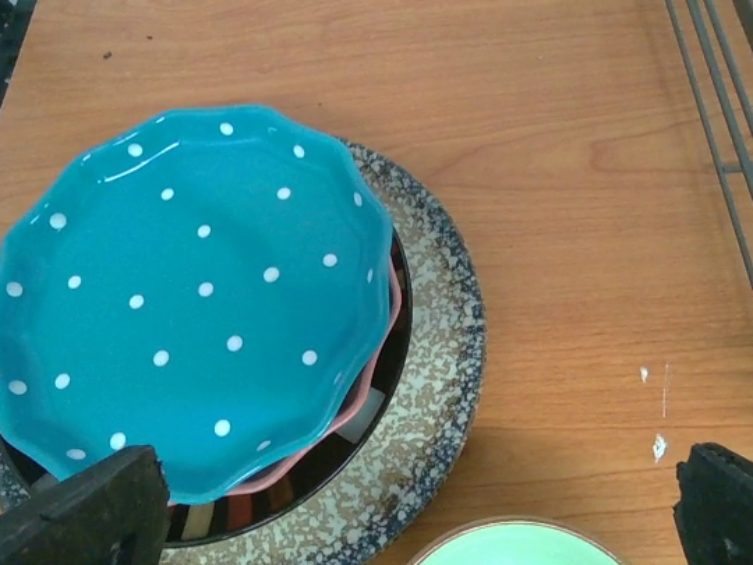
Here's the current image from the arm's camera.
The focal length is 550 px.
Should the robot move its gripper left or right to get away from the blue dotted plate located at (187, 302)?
Right.
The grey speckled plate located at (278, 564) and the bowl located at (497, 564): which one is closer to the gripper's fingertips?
The bowl.
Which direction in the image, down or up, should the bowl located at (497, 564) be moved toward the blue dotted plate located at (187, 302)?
Up.
